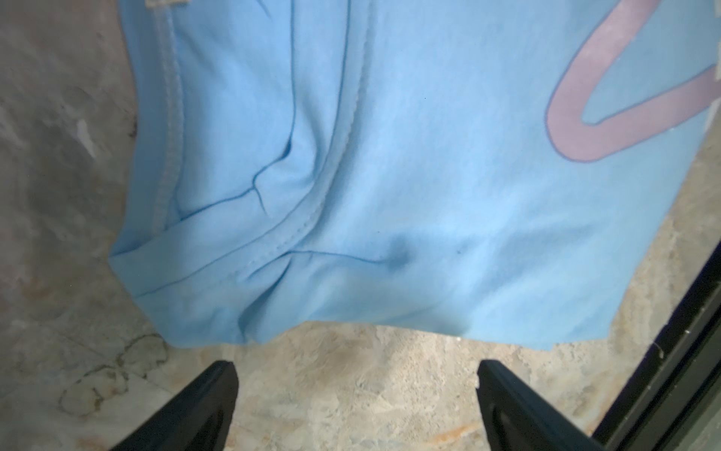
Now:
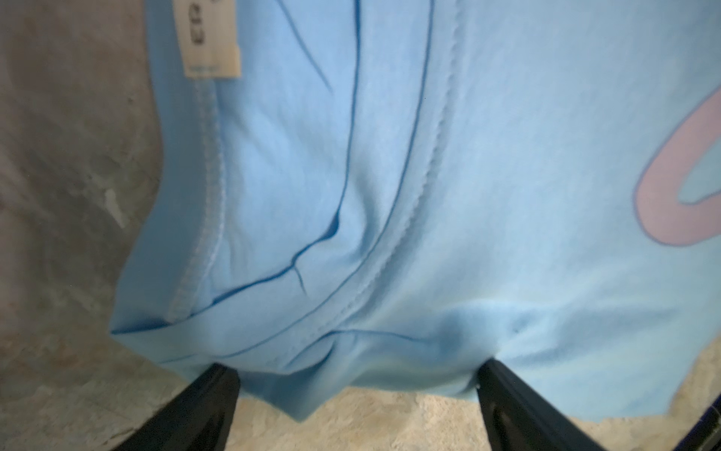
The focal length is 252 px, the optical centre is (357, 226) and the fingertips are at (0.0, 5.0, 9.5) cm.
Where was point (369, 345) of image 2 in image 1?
[323, 264]
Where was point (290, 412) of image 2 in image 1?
[253, 338]
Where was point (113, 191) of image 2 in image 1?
[85, 121]
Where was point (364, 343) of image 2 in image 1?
[318, 261]
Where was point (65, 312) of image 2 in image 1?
[39, 242]
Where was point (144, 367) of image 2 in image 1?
[115, 300]
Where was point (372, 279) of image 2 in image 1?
[323, 197]
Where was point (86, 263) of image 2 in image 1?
[59, 192]
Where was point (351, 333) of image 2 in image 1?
[307, 253]
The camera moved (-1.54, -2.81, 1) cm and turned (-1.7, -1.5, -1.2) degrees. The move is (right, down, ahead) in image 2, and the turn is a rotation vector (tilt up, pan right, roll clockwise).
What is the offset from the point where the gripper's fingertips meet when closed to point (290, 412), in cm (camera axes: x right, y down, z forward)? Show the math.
Match in image 1: (253, 338)
Lens distortion: small
Corrected for the turn = (253, 338) rotated by (1.7, 1.5, 1.2) degrees = (260, 326)
Parallax in y = 326 - 412 = -86 px
Pixels from centre = 326 - 226 = 100 px
Depth = (focal length * move down - pixels from centre * move ahead) / parallax = (252 * (-2.81) - 100 * 1) / (-86) = (-708.12 - 100) / (-86) = -808.12 / (-86) = 9.4 cm
Right of the camera ~ -2.5 cm
Down from the camera ~ 6.5 cm
From the fingertips = (right, down, depth) - fingertips = (-2.5, 6.5, 9.4) - (0.0, 5.0, 9.5) = (-2.5, 1.5, -0.1) cm
Would the fingertips close on that exact spot? maybe
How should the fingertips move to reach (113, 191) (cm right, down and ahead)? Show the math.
Match in image 1: (85, 121)
Lens distortion: small
Corrected for the turn = (85, 121) rotated by (1.7, 1.5, 1.2) degrees = (98, 110)
Parallax in y = 110 - 191 = -81 px
Pixels from centre = 110 - 226 = -116 px
Depth = (focal length * move down - pixels from centre * move ahead) / parallax = (252 * (-2.81) - (-116) * 1) / (-81) = (-708.12 - (-116)) / (-81) = -592.12 / (-81) = 7.3 cm
Right of the camera = (x - centre x) * depth / focal length = (113 - 357) * 7.3 / 252 = -7.1 cm
Down from the camera = (y - centre y) * depth / focal length = (191 - 226) * 7.3 / 252 = -1.0 cm
From the fingertips = (right, down, depth) - fingertips = (-7.1, -1.0, 7.3) - (0.0, 5.0, 9.5) = (-7.1, -6.0, -2.2) cm
Would the fingertips close on that exact spot? no
